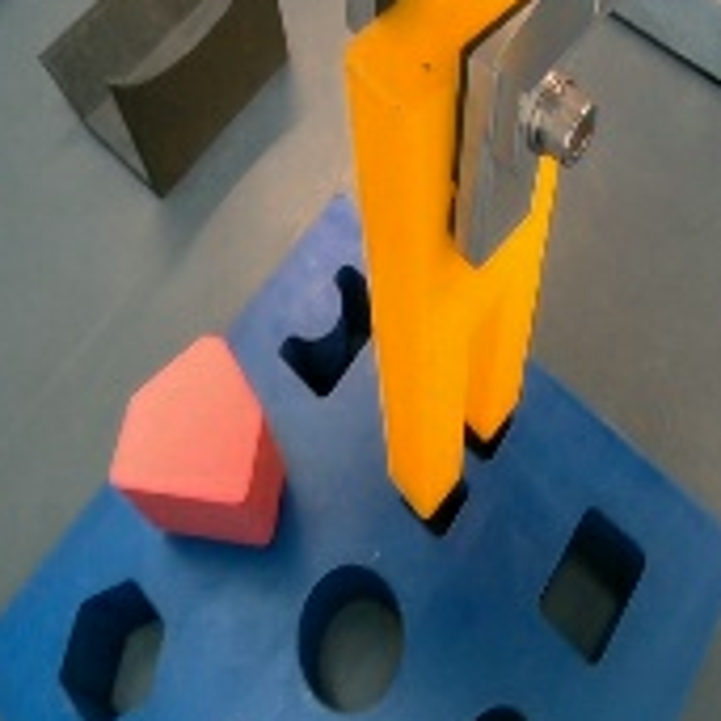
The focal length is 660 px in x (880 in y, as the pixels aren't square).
Along the camera's viewing axis, the surface at [10, 385] is 38.8 centimeters out.
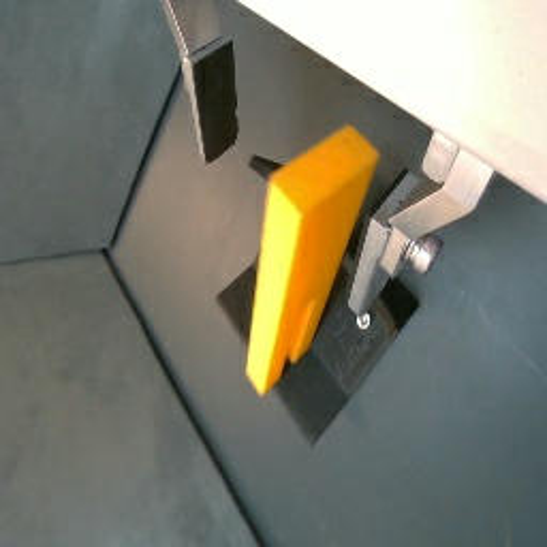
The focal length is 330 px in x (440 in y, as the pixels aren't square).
Along the camera's viewing axis, the surface at [253, 475] is 32.5 centimeters out.
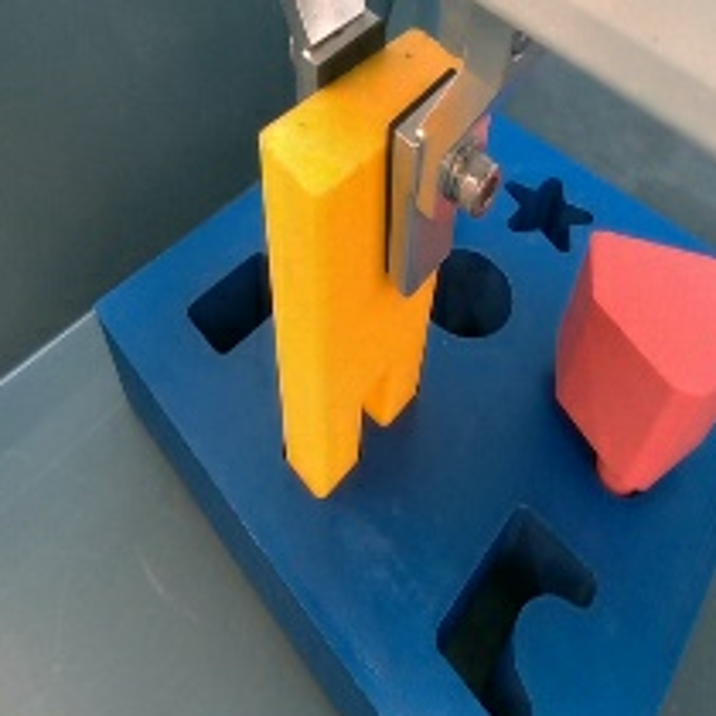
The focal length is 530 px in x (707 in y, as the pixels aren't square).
Along the camera's viewing axis, the surface at [243, 581] is 22.4 centimeters out.
